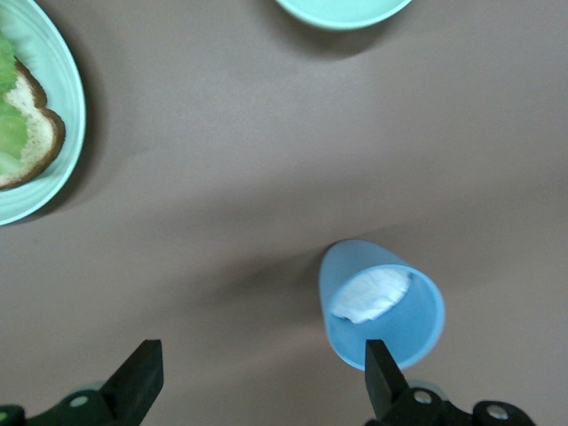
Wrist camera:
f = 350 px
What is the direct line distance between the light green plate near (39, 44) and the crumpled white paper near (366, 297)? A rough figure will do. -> The crumpled white paper near (366, 297) lies at a distance from the light green plate near (39, 44) of about 327 mm.
